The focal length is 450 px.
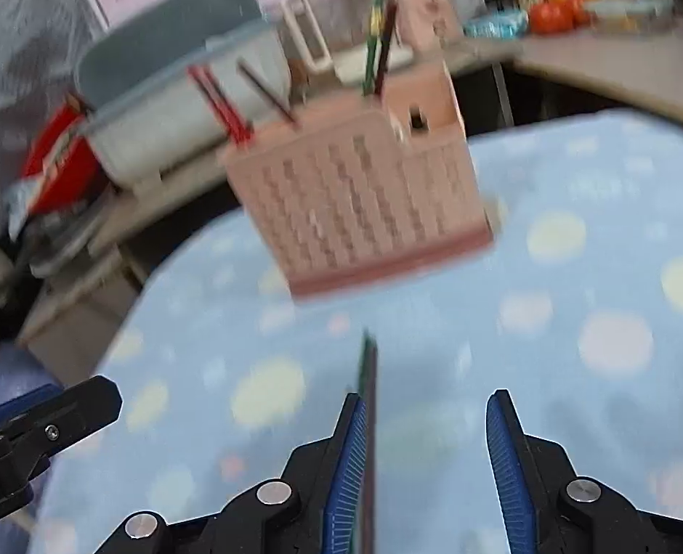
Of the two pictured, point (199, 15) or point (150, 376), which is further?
point (199, 15)

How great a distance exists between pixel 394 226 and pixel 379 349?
0.100m

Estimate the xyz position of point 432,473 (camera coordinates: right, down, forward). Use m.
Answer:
(0.046, 0.106, 0.223)

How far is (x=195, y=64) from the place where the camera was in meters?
0.668

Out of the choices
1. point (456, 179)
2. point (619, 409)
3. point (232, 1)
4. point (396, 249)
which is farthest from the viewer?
point (232, 1)

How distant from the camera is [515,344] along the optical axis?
26.8 centimetres

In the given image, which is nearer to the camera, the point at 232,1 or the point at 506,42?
the point at 506,42

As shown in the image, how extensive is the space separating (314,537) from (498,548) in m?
0.154

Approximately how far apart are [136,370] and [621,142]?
22.64 inches

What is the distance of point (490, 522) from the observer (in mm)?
188

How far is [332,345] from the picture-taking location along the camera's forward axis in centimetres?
34.2

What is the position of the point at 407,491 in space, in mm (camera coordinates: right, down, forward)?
(32, 115, 222)

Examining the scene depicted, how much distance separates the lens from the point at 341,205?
0.342 meters

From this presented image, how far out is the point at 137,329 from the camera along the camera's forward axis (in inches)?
19.76

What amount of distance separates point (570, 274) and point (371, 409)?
0.559 ft

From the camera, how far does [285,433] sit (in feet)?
0.958

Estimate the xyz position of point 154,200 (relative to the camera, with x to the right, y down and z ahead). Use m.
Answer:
(-0.321, -0.130, 0.713)

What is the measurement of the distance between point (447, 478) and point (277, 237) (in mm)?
236

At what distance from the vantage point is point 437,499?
8.28 inches

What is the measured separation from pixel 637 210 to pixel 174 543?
1.264ft

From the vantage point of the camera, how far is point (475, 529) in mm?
188

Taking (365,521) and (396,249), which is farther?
(396,249)

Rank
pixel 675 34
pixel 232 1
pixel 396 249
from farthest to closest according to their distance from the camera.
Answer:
pixel 232 1 > pixel 675 34 > pixel 396 249
